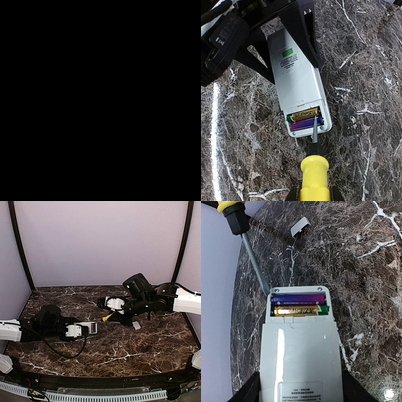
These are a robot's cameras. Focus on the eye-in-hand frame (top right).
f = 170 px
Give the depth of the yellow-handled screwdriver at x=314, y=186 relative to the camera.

8.2 cm from the camera.

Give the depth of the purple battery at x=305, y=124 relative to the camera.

19.2 cm from the camera.

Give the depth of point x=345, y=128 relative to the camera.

33.3 cm from the camera.

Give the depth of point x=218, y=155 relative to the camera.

26.9 cm from the camera.

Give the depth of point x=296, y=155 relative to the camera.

29.7 cm from the camera.

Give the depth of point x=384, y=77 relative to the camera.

40.5 cm from the camera.

